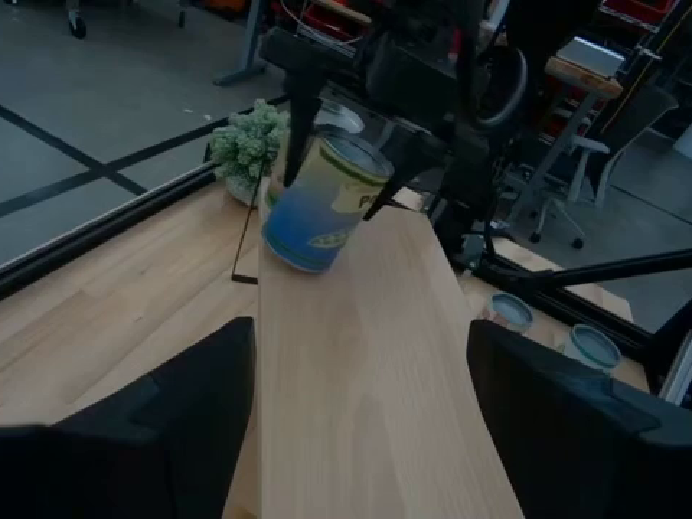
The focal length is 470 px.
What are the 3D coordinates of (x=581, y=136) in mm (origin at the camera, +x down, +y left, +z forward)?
(-785, -1500, 3021)

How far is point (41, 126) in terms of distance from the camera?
230.9 cm

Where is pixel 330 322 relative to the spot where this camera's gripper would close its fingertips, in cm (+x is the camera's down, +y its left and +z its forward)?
(2.8, 1.8, 24.9)

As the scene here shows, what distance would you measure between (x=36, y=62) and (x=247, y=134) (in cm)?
301.3

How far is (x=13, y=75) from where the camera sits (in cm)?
259.8

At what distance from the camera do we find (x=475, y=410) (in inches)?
13.41

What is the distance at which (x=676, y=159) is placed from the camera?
5.265 m

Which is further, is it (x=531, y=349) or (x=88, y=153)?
(x=88, y=153)

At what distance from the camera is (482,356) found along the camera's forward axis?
0.330 feet

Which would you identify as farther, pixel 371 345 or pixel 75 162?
pixel 75 162

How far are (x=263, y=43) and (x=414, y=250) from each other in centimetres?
25.5

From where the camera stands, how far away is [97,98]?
2.726m

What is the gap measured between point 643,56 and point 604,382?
407.6cm

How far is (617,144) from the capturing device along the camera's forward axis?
3021 mm

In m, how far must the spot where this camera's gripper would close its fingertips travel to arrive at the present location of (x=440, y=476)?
0.217

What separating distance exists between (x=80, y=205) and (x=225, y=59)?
8.377 feet

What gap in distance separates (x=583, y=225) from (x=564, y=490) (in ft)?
11.972

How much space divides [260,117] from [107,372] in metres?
0.398

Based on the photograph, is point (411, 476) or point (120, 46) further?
point (120, 46)

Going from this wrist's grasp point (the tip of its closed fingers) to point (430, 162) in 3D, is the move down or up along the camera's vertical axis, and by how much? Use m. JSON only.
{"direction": "up", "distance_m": 0.093}

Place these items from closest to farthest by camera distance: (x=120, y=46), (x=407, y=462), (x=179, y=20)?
(x=407, y=462) → (x=120, y=46) → (x=179, y=20)

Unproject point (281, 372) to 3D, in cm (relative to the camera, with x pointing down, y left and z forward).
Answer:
(7.5, 4.3, 30.6)

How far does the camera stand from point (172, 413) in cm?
6.2

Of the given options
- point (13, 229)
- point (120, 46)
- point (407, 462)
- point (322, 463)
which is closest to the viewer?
point (322, 463)

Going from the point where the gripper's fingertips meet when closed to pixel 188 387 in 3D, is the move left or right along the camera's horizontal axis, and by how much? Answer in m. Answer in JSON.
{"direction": "left", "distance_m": 0.030}

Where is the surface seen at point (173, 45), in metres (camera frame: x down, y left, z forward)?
(-1.798, 1.449, 3.864)

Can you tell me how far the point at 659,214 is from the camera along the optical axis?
408.0 centimetres
